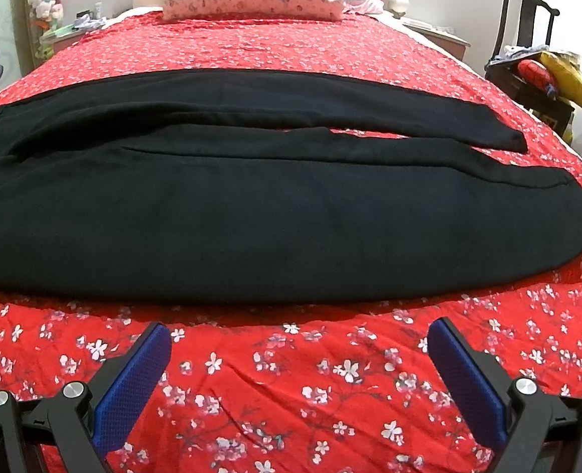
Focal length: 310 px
Question: please estimate depth for point x=95, y=182
Report lengths in millimeters. Digits only.
Answer: 217

Question: Depth comparison between point x=150, y=123 and point x=310, y=388: which is farther?
Answer: point x=150, y=123

Question: Taking point x=478, y=361 as the closer one, how much farther is point x=260, y=237? Report lengths in millimeters. Digits only.
Answer: 104

Question: Distance of point x=164, y=131 from the lens? Report lengths in millimeters. Digits only.
Answer: 285

Question: From the camera, how far is point x=129, y=338? Report lengths in millimeters. Digits only.
Answer: 139

